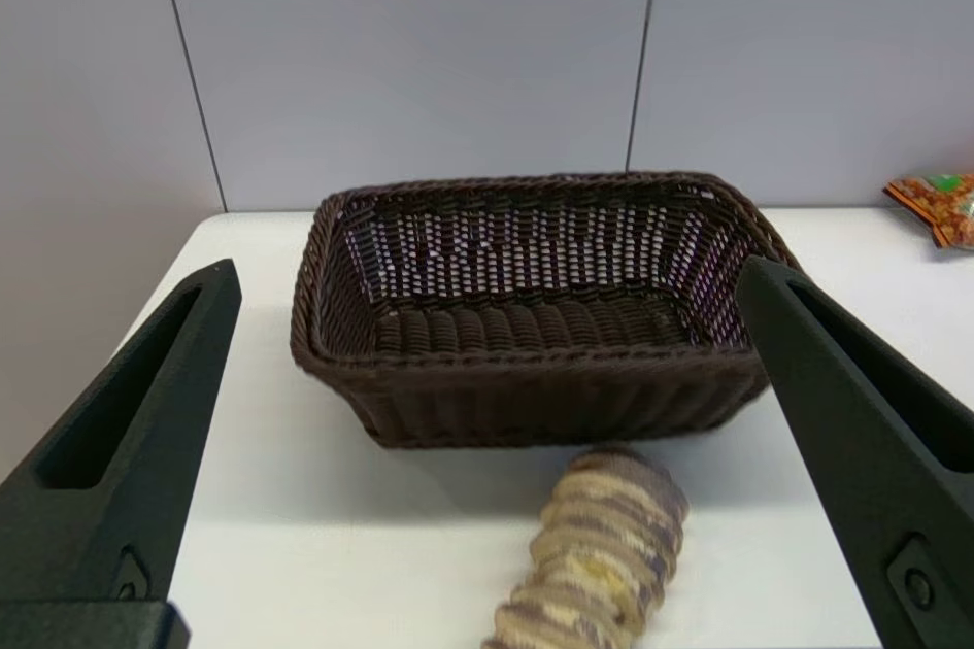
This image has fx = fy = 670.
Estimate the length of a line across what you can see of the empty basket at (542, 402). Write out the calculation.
Real span ≈ 19.2 cm
Edge pixels: (538, 176), (549, 445)
Span in the image = √((549 - 538)² + (445 - 176)²) = 269 px
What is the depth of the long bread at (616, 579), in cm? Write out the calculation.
Real span ≈ 6.7 cm
Edge pixels: (533, 541), (663, 601)
Span in the image = √((663 - 533)² + (601 - 541)²) = 143 px
Distance = focal length × real span / span in the image = 670 × 6.7 / 143 = 31.4 cm
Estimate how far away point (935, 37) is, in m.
0.56
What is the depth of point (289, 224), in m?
0.67
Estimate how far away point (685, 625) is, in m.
0.33
